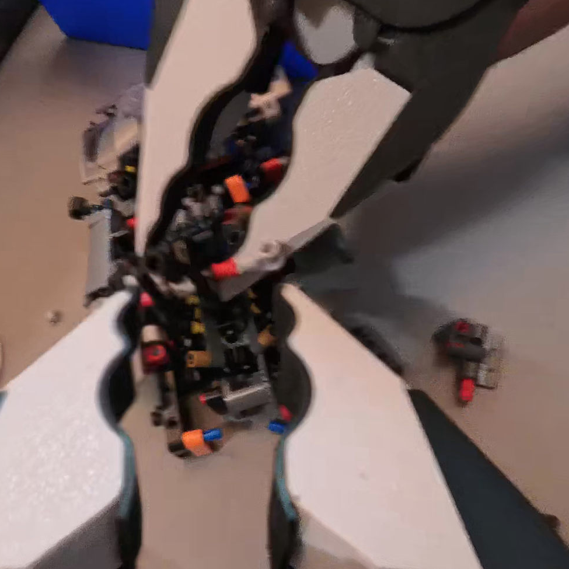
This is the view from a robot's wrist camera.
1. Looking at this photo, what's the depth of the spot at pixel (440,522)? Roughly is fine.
The depth is 7 centimetres.
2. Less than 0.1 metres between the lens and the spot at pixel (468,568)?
Yes
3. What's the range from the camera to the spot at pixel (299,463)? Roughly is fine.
The depth is 8 centimetres.
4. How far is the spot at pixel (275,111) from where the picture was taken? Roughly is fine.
It's roughly 26 centimetres from the lens.
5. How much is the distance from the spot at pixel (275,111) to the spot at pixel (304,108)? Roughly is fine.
About 12 centimetres apart.
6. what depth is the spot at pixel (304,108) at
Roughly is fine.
15 centimetres.
